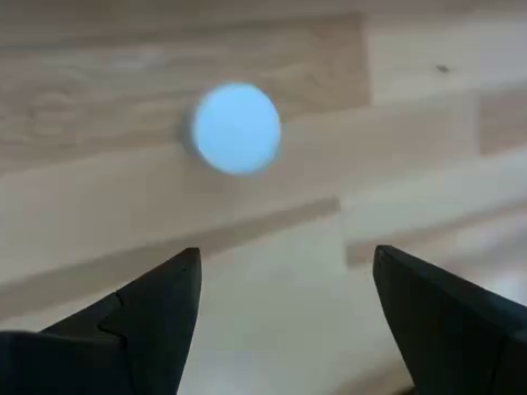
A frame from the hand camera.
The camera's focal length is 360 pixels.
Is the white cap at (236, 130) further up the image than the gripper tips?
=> yes
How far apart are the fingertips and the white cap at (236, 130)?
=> around 1.7in
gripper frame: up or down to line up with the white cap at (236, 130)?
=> up
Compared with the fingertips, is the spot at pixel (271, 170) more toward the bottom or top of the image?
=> top
